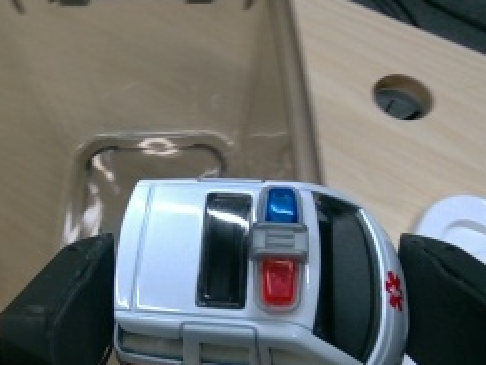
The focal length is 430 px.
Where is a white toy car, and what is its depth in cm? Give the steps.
Position in the image: (261, 294)
Edges: (116, 280), (405, 300)
Apparent span = sqrt((405 - 116)^2 + (300 - 280)^2) = 290 px
True span ≈ 5.7 cm
Depth = focal length * true span / apparent span = 430 * 5.7 / 290 = 8.5 cm
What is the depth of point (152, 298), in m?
0.082
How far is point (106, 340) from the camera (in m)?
0.088
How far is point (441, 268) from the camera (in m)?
0.081
